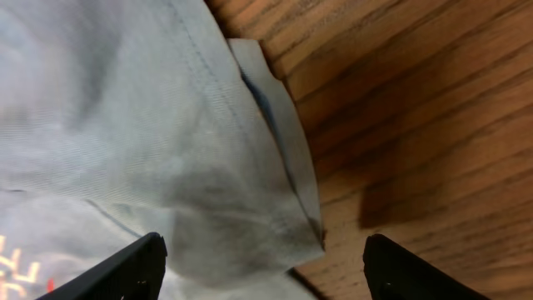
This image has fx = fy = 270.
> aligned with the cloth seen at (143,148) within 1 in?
no
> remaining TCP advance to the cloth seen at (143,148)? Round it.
0.03 m more.
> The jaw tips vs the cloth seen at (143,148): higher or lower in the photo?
The jaw tips are lower in the photo.
